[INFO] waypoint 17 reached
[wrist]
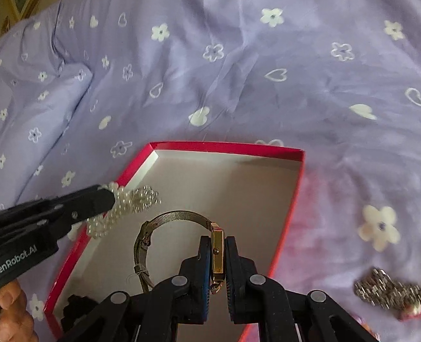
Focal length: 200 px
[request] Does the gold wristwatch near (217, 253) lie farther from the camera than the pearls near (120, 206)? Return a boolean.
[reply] False
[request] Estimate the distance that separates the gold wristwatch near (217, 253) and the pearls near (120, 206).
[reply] That's roughly 10.0 centimetres.
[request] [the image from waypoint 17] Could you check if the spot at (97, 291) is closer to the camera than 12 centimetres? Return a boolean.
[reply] False
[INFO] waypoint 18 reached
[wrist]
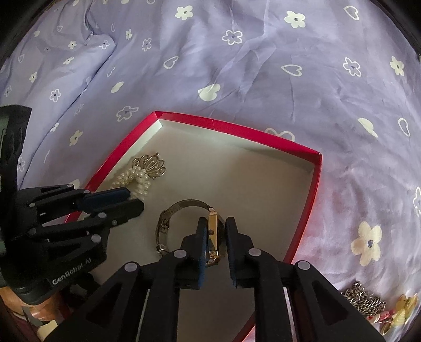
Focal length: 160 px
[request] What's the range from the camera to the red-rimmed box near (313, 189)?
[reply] The camera is 10.4 centimetres from the red-rimmed box near (313, 189).
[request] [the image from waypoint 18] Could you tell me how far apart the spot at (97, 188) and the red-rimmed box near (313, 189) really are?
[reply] Around 22.5 centimetres.
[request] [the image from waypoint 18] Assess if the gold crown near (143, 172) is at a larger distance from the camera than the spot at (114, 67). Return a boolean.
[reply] False
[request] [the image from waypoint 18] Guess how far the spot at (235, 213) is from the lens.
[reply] Its depth is about 13.0 centimetres.
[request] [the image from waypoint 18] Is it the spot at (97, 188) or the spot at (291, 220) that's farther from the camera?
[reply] It's the spot at (97, 188).
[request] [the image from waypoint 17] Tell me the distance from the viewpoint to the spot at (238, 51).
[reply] It's 33.0 centimetres away.
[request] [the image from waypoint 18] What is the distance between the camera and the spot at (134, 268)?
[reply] It's 6.4 centimetres away.
